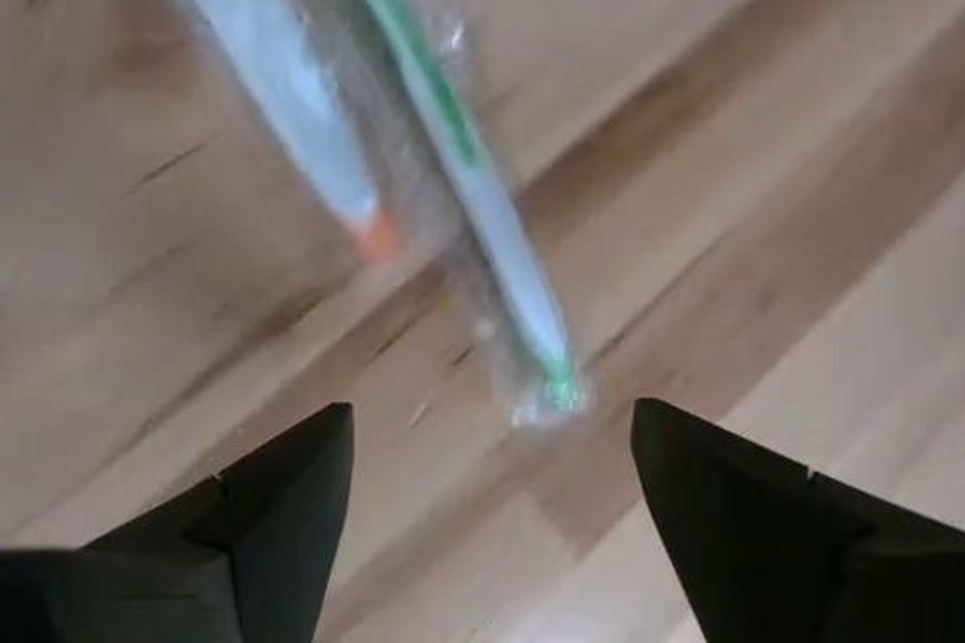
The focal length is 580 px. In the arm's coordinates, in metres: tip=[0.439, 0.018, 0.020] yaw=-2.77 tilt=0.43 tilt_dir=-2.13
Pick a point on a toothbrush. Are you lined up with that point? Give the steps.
Toothbrush: at (261, 34)
Going straight down, the gripper lands at: (462, 393)
Offset right in the image ≈ -0.041 m
Offset up in the image ≈ 0.070 m
Image right, in the arm's axes = (cos(yaw), sin(yaw)) = (cos(-2.77), sin(-2.77)) = (-0.932, -0.363)
Image up, in the arm's axes = (-sin(yaw), cos(yaw)) = (0.363, -0.932)
Move = offset right × image right + offset up × image up = -0.041 × (-0.932, -0.363) + 0.070 × (0.363, -0.932) = (0.064, -0.050) m
Goal = tip + move = (0.439, 0.018) + (0.064, -0.050) = (0.503, -0.032) m
Distance to move = √(0.064² + (-0.050)²) = 0.081 m
Lined up (within 0.02 m)? 0.081 ≥ 0.02, so no
